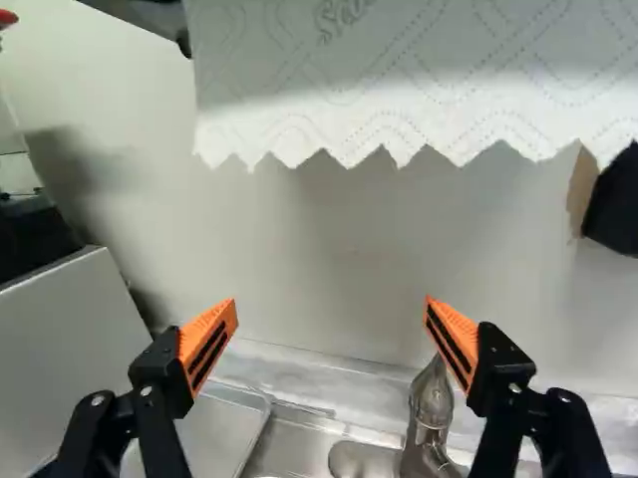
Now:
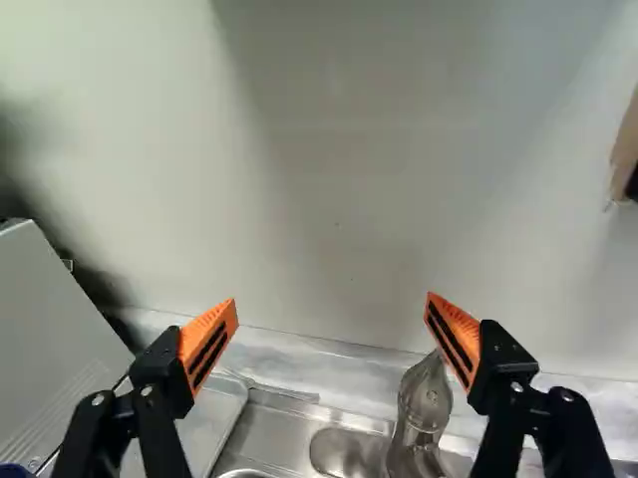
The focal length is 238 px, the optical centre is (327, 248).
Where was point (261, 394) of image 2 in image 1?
[283, 409]
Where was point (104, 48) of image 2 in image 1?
[186, 123]
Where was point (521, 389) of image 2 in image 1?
on the gripper
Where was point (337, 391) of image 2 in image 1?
[352, 407]
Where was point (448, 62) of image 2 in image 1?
hidden
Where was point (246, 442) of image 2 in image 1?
[269, 452]
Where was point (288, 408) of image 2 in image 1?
[307, 423]
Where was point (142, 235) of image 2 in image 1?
[190, 262]
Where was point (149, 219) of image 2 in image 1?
[198, 248]
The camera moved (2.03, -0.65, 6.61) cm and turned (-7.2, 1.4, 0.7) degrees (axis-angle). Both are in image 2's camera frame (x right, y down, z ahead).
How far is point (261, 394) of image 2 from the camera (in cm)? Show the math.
Same point in image 1: (283, 409)
Lens distortion: small
Corrected for the turn = (283, 409) rotated by (7.2, -1.4, -0.7) degrees = (282, 370)
Parallax in y = 370 - 394 = -24 px
Pixels from centre = 370 - 248 = 122 px
Depth = (focal length * move down - pixels from centre * move ahead) / parallax = (238 * (-0.65) - 122 * 6.61) / (-24) = (-154.7 - 806.42) / (-24) = -961.12 / (-24) = 40.0 cm
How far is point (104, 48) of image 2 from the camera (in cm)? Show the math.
Same point in image 1: (186, 123)
Lens distortion: too large to triangulate
Depth ≈ 22.5 cm
